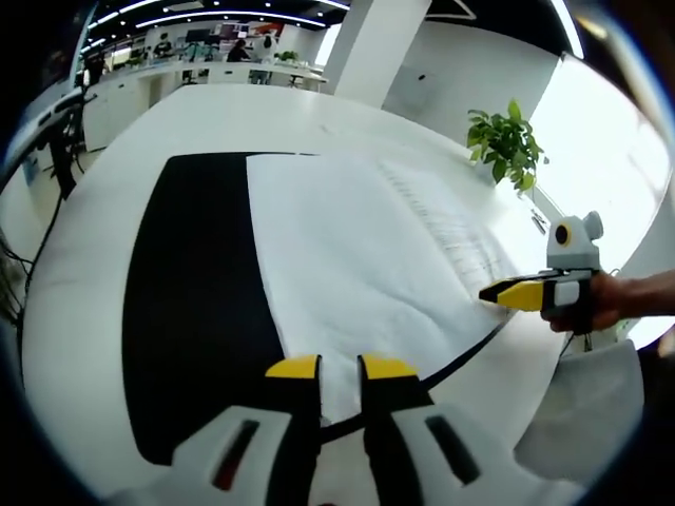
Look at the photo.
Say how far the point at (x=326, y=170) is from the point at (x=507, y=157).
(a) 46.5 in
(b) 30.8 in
(b)

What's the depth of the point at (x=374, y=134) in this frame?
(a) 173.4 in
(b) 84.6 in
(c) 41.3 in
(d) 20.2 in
(d)

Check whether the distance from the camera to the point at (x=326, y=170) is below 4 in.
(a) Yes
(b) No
(b)

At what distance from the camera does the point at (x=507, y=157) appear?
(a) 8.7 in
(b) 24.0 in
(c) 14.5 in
(b)

